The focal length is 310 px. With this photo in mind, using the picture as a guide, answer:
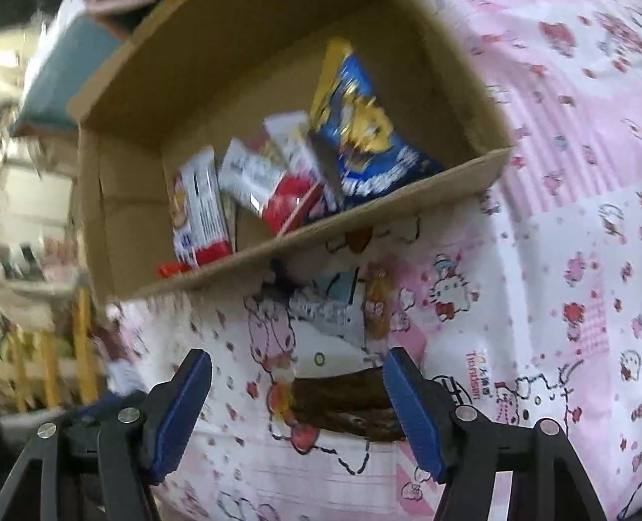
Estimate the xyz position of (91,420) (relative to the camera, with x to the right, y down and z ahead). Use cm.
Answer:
(-14.5, 10.2, 13.7)

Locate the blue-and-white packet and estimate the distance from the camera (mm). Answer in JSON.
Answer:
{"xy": [329, 316], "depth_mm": 205}

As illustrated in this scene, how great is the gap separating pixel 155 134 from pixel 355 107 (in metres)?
0.233

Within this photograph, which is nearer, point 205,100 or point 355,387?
point 355,387

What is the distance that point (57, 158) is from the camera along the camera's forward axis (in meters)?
0.662

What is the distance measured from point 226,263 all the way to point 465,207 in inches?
5.50

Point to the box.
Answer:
(359,221)

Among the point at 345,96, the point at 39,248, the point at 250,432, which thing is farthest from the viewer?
the point at 39,248

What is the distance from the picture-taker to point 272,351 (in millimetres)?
224

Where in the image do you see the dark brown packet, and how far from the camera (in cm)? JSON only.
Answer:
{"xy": [339, 401], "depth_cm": 18.0}

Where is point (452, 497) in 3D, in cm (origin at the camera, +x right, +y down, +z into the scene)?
(2.9, 4.9, 4.7)

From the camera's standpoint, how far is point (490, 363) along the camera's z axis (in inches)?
5.71

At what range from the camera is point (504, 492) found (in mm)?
117

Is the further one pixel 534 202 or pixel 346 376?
pixel 346 376

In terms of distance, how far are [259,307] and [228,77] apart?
8.20 inches

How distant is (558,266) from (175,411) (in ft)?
0.611

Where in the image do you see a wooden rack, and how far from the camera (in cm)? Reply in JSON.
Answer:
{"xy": [49, 368], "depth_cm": 111.0}

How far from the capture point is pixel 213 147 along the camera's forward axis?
25.9 cm

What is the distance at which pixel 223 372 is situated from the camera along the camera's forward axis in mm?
243

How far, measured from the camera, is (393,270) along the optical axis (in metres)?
0.190

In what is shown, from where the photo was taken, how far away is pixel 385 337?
18.3 cm
